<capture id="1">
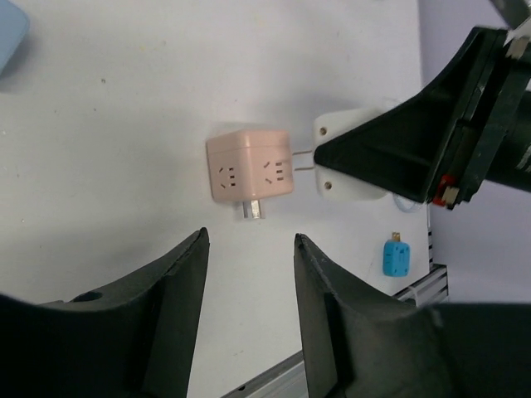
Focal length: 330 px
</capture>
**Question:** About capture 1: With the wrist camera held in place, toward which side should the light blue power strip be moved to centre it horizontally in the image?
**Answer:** right

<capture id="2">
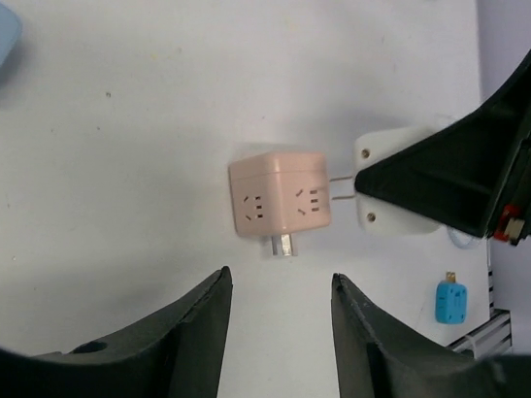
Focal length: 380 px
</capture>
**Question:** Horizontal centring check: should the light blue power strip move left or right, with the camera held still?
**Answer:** right

